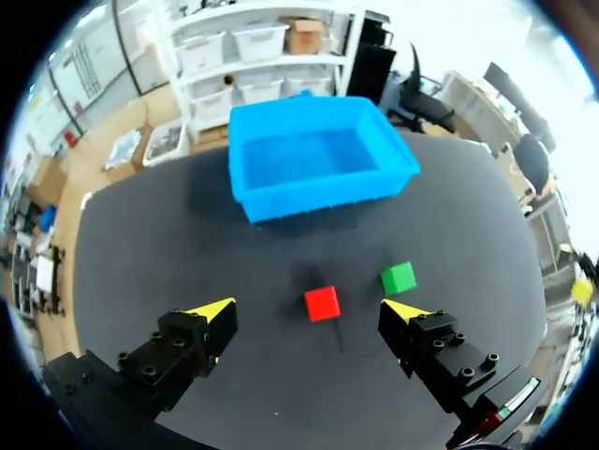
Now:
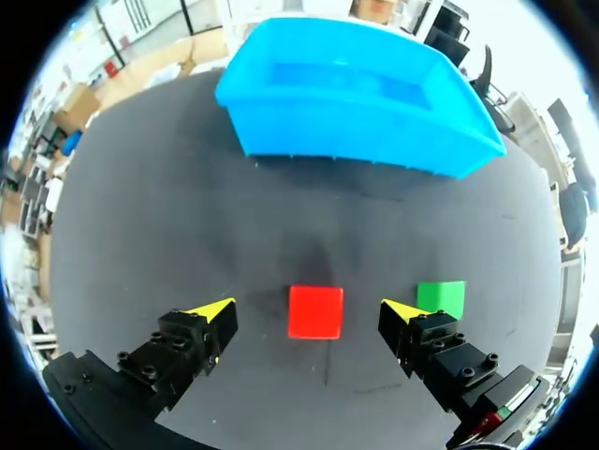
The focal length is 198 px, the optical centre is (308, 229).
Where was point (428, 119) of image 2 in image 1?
[357, 177]
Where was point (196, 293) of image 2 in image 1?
[244, 318]
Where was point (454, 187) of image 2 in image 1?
[393, 203]
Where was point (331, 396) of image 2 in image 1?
[350, 360]
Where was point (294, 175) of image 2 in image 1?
[285, 229]
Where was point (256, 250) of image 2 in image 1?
[277, 280]
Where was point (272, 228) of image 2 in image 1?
[282, 265]
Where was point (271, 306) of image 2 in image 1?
[295, 310]
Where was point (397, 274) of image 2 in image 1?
[364, 271]
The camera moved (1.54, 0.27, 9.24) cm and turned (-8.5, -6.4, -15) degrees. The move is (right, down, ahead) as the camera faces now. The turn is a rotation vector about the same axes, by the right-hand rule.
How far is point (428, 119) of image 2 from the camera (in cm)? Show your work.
In image 1: (357, 177)
Lens distortion: too large to triangulate
Estimated depth ~ 9.2 cm
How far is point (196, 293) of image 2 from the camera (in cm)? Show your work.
In image 1: (244, 318)
Lens distortion: too large to triangulate
Estimated depth ~ 12.4 cm
